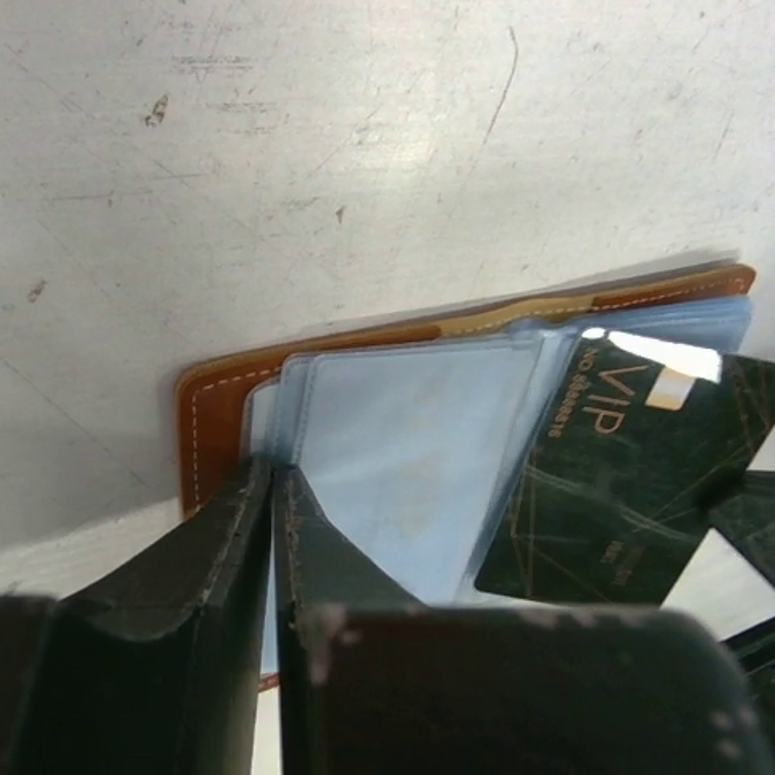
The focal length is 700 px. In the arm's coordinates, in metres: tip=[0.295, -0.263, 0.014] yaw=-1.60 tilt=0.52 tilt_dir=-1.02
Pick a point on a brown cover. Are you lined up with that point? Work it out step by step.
Brown cover: at (218, 383)
Going straight down, the gripper lands at: (259, 460)
Error right in the picture: about -0.009 m
Error up in the picture: about 0.024 m
Picture right, in the arm's axes = (cos(yaw), sin(yaw)) = (cos(-1.60), sin(-1.60)) = (-0.029, -1.000)
Picture up, in the arm's axes = (-sin(yaw), cos(yaw)) = (1.000, -0.029)
Move = error right * picture right + error up * picture up = -0.009 * (-0.029, -1.000) + 0.024 * (1.000, -0.029) = (0.024, 0.008) m
New position = tip + move = (0.295, -0.263) + (0.024, 0.008) = (0.319, -0.255) m
Distance to move = sqrt(0.024^2 + 0.008^2) = 0.025 m
Lined up (within 0.02 m)? 0.025 >= 0.02, so no
